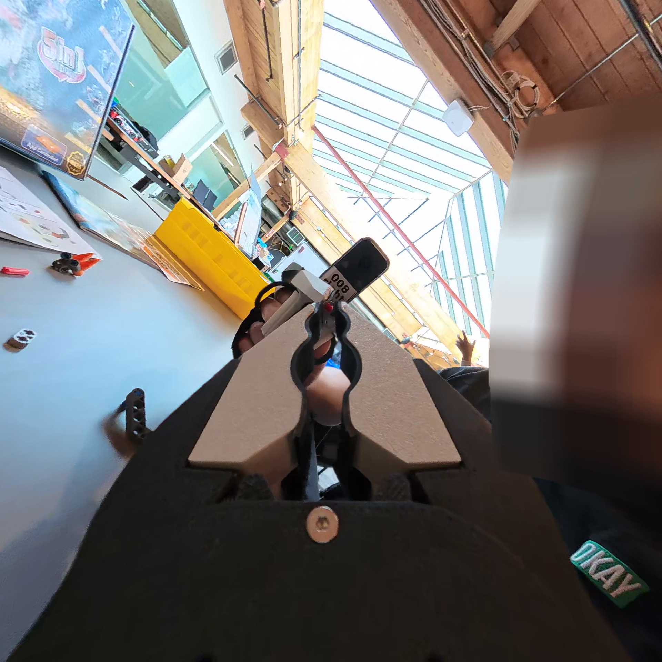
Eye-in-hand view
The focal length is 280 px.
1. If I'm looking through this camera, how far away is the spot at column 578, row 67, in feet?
Approximately 6.7 feet
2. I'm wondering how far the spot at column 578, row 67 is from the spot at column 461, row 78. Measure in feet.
Approximately 2.6 feet
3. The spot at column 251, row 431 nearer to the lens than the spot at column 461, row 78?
Yes
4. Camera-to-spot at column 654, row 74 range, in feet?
Approximately 5.8 feet
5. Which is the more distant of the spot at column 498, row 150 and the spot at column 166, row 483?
The spot at column 498, row 150
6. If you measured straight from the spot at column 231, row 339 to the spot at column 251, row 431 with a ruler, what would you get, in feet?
Approximately 1.4 feet
